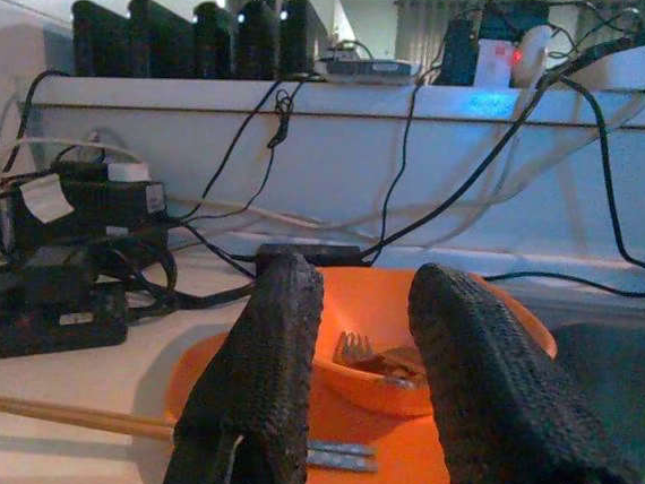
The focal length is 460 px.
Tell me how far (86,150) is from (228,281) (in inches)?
11.05

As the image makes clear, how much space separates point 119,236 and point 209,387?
17.16 inches

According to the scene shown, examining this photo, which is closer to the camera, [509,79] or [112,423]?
[112,423]

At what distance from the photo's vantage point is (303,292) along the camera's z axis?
8.7 centimetres

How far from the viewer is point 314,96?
0.559 meters

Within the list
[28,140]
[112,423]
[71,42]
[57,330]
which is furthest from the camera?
[71,42]

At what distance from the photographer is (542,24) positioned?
53.5cm

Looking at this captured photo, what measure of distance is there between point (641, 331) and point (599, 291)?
7.6 cm

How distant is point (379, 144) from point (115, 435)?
42.3 cm

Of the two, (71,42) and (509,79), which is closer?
(509,79)

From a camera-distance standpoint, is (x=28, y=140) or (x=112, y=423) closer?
(x=112, y=423)

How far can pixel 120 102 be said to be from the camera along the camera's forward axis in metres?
0.612

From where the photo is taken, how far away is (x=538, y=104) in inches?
20.10

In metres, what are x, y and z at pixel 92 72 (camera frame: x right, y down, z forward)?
(-0.335, -0.246, 0.667)

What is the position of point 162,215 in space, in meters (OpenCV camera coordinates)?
(-0.210, -0.035, 0.603)

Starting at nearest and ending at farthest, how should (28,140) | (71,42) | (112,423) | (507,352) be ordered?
(507,352), (112,423), (28,140), (71,42)

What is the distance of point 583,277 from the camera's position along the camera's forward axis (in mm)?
559

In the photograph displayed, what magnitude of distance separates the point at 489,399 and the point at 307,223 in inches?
21.33

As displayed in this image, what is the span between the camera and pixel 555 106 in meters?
0.508

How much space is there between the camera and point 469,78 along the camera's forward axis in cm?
58.3

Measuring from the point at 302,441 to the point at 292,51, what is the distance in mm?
605

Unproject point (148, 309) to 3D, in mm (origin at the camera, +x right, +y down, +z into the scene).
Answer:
(-165, 64, 437)

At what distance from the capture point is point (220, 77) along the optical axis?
65.3cm
